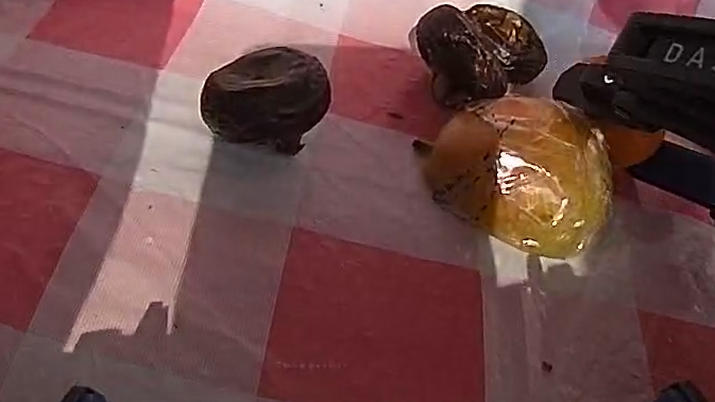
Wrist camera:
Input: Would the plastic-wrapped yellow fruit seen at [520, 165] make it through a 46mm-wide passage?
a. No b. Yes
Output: a
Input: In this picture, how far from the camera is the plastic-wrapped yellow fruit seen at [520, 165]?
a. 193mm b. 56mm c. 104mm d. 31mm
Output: a
